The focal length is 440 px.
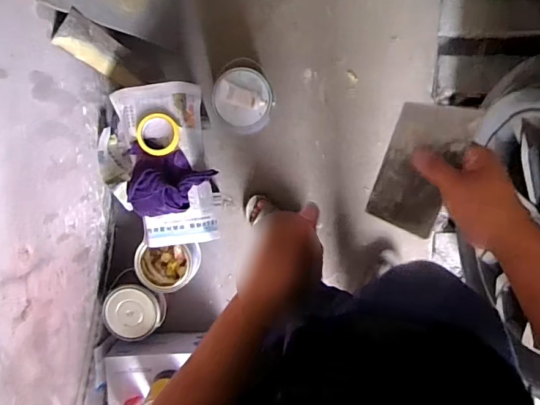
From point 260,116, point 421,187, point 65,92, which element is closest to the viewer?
point 421,187

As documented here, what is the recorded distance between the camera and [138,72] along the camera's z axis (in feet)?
3.751

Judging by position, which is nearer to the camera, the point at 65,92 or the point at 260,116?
the point at 65,92

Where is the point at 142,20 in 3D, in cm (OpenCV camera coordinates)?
(-33.0, -47.0, 112.0)

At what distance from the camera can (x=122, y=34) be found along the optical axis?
106.5 cm

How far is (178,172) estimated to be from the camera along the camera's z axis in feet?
3.390

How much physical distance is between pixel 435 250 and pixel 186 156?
79.8cm

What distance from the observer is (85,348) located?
3.545 ft

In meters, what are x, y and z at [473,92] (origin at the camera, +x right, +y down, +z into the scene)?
(0.588, -0.321, 1.330)

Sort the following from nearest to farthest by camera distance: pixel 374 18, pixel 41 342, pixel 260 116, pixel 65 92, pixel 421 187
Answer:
1. pixel 421 187
2. pixel 41 342
3. pixel 65 92
4. pixel 260 116
5. pixel 374 18

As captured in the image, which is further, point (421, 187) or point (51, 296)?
point (51, 296)

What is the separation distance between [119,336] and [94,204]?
363mm

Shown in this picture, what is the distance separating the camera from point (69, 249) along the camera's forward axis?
1.003 meters

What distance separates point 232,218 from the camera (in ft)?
4.338

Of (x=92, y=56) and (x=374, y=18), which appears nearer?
(x=92, y=56)

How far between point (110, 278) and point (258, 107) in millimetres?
629

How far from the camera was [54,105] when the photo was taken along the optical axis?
3.149 feet

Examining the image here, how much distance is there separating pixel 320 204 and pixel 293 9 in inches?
21.99

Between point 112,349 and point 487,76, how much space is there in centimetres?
133.3

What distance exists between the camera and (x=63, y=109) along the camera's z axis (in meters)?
1.000

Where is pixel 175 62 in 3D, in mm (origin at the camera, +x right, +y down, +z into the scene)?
(-262, -388, 1211)

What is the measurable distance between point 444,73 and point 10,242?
120.9cm

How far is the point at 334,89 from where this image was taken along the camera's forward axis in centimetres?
130.1
